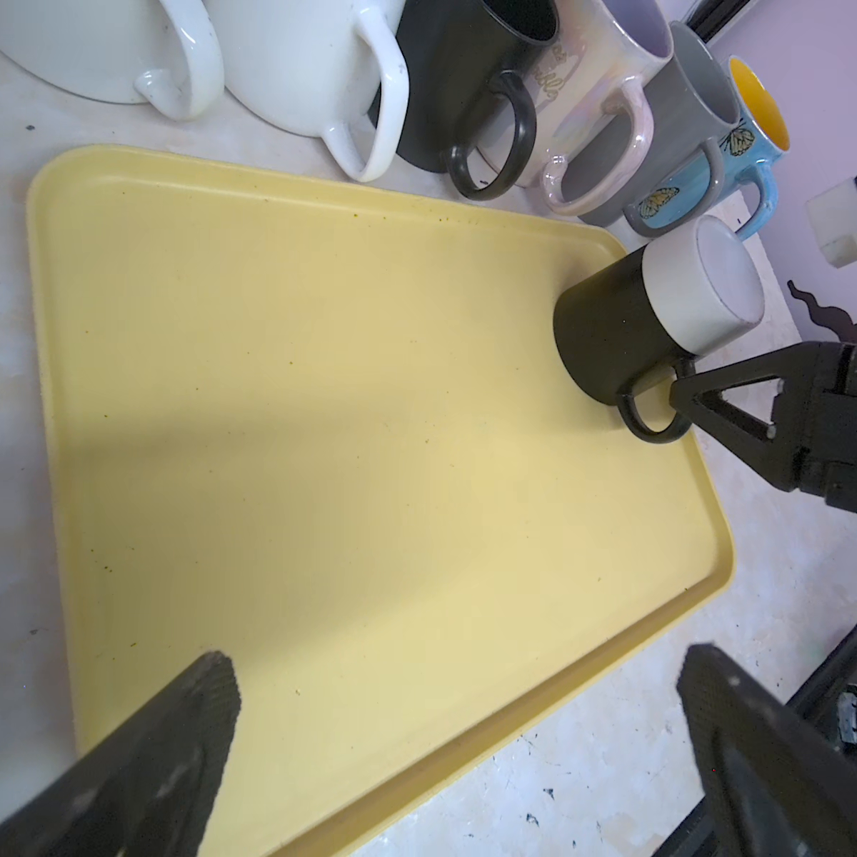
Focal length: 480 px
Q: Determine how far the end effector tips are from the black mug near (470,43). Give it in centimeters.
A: The fingertips are 27.2 cm from the black mug near (470,43).
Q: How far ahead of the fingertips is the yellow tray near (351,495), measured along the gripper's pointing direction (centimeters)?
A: Around 12.0 cm forward.
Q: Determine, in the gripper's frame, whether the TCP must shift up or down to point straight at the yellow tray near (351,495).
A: To aim directly at the yellow tray near (351,495), the end effector must shift, in its own frame, down.
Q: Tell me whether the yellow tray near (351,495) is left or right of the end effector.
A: Left, I think.
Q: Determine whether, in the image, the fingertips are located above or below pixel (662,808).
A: The fingertips appear above pixel (662,808) in the image.
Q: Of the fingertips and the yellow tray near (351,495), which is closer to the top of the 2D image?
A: The yellow tray near (351,495) is nearer the top of the 2D image than the fingertips.
